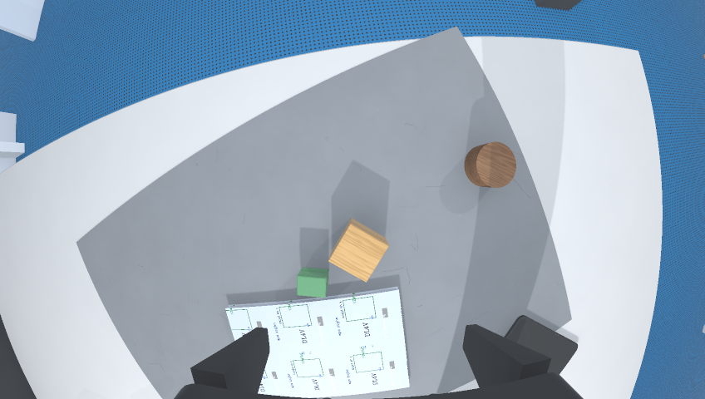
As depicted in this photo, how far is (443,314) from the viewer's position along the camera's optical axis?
336 mm

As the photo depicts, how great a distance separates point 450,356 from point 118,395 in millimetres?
576

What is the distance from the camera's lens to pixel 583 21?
1.025 metres

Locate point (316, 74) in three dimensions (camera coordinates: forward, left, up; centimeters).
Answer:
(32.1, 4.1, 14.1)

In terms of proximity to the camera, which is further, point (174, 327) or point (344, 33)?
point (344, 33)

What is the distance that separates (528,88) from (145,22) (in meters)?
1.592

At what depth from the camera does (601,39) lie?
1028 millimetres

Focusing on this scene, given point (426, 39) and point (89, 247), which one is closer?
point (426, 39)

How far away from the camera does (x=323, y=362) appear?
33.1 cm

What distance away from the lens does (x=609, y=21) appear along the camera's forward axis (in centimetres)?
101.7

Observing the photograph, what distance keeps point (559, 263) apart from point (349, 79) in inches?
13.82

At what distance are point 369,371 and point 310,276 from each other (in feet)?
0.483

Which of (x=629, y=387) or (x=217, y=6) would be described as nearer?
(x=629, y=387)

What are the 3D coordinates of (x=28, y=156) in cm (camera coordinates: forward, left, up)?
(33.4, 60.2, 8.0)

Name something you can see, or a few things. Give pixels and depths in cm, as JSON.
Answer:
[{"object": "block", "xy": [359, 250], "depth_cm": 28.9}, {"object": "phone", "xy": [542, 341], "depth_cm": 33.0}, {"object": "cylinder", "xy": [490, 165], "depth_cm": 28.8}, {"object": "book", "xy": [329, 343], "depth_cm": 32.9}]

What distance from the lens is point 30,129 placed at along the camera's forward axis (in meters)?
1.102

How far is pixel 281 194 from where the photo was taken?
1.082 feet

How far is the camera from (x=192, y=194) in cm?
33.2
